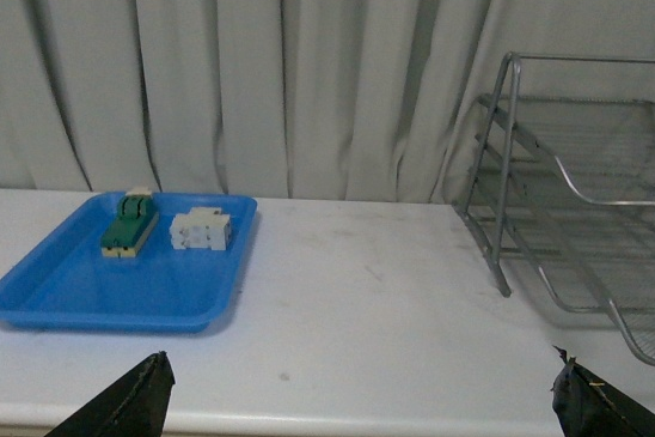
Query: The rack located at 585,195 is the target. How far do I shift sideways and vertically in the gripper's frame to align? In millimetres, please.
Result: Right 249 millimetres, down 105 millimetres.
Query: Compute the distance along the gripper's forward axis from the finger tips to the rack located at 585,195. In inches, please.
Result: 13.5 inches.
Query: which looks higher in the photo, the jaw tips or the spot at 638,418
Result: The jaw tips.
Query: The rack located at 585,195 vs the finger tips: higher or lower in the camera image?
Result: Higher.
